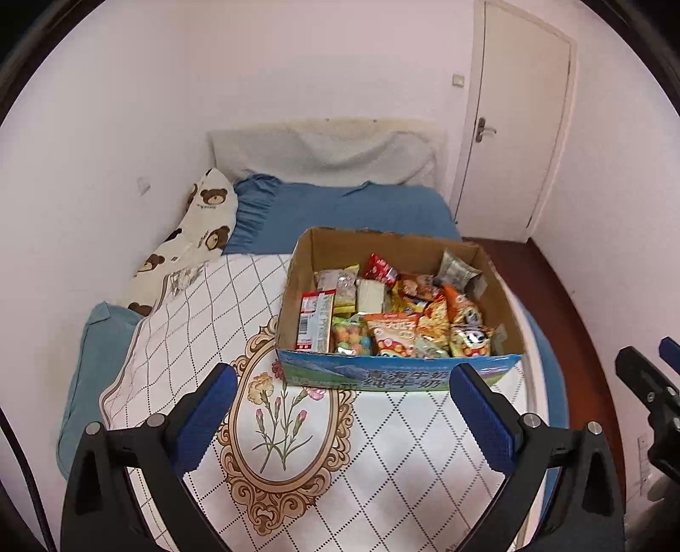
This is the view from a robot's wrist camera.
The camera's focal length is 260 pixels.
### Check if the spot at x=160, y=277 is closer to camera than the spot at x=365, y=271. Reply YES or NO.
NO.

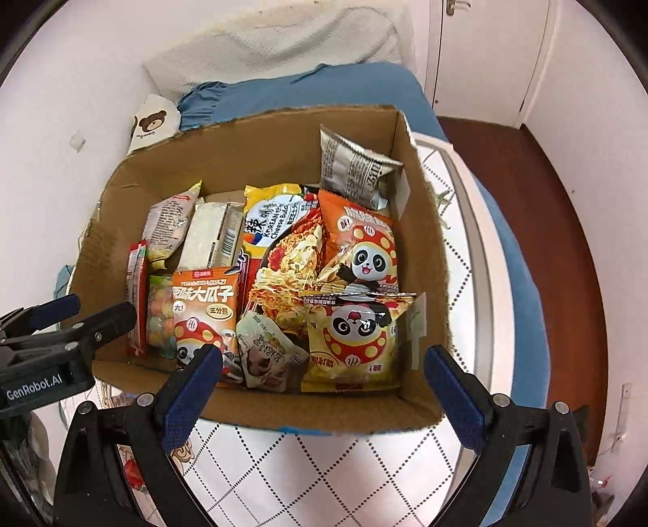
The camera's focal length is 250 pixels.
### Check if the spot at x=523, y=179 is closer to camera than the spot at x=316, y=84. Reply YES or NO.
NO.

